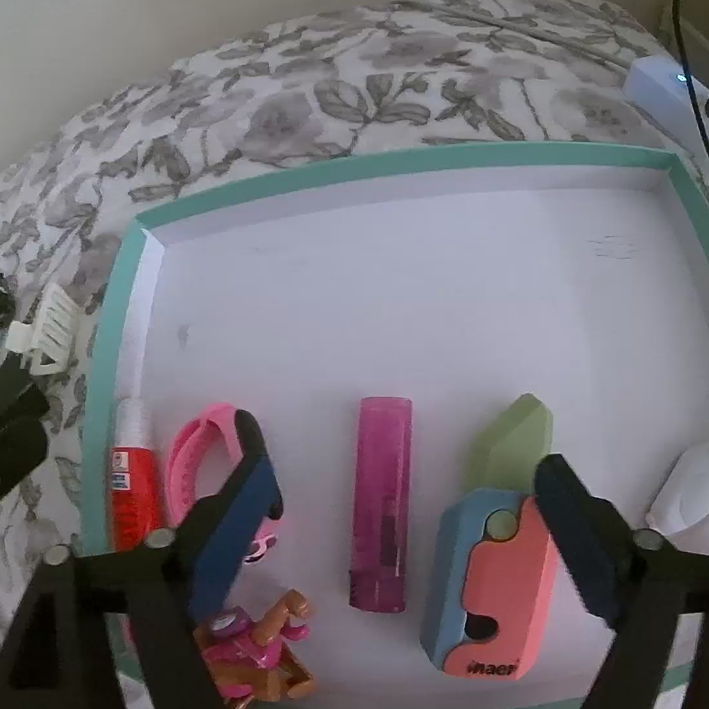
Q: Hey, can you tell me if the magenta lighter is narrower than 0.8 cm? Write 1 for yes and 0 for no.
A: 0
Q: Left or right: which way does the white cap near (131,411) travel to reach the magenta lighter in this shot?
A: Right.
